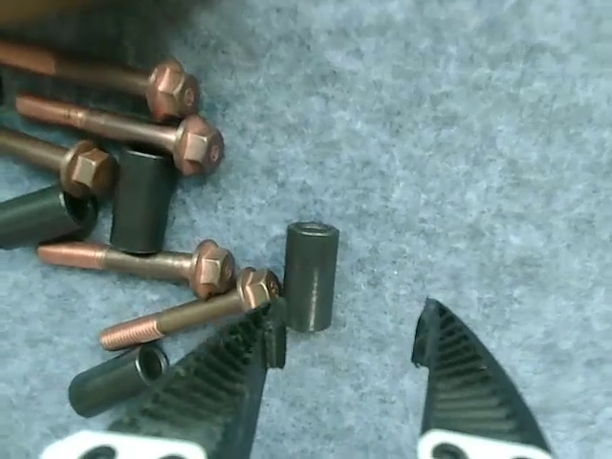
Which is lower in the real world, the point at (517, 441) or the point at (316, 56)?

point at (316, 56)

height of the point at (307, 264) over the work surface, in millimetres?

15

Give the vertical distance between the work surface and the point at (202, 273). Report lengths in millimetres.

16

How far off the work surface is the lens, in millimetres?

148

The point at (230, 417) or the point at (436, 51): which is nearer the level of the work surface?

point at (436, 51)

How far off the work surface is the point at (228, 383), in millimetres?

69

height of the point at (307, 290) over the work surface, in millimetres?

15

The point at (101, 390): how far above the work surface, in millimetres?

15

